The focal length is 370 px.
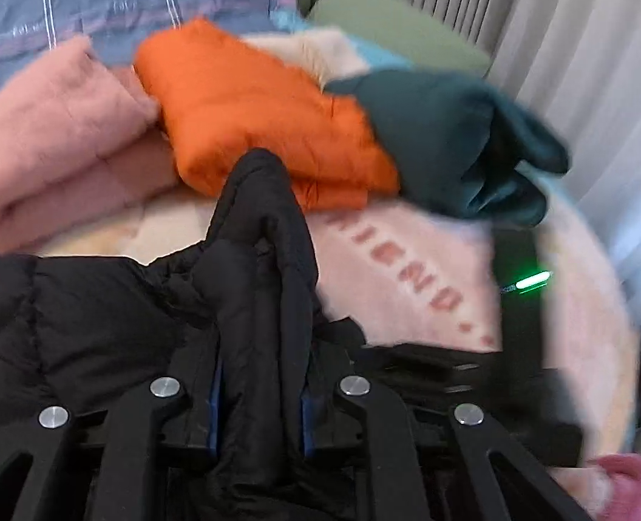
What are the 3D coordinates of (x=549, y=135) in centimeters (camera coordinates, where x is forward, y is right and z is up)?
(38.1, 28.7, 14.1)

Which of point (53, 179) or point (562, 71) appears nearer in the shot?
point (53, 179)

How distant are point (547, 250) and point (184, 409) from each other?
0.46 meters

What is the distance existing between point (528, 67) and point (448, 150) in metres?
0.81

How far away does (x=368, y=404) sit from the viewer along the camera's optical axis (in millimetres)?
76

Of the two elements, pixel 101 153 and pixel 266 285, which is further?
pixel 101 153

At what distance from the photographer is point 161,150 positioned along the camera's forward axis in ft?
1.01

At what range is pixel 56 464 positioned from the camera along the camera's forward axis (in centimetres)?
4.8

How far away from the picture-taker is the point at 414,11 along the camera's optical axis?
0.81m

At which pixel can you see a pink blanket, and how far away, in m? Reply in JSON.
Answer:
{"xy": [406, 274], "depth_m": 0.305}

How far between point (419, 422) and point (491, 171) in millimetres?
375

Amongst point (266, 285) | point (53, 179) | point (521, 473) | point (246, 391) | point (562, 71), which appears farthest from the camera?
point (562, 71)

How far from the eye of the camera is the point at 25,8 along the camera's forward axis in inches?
19.67

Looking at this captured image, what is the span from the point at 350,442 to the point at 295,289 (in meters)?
0.05

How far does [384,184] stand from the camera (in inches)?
14.68

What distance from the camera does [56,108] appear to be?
237 millimetres

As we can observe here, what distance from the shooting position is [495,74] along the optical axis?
3.028 feet

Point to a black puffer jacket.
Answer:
(37, 330)

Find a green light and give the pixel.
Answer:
(530, 280)

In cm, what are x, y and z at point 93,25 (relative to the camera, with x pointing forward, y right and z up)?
(61.3, -50.2, 53.0)

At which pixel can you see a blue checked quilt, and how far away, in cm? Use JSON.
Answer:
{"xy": [23, 2], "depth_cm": 49.1}
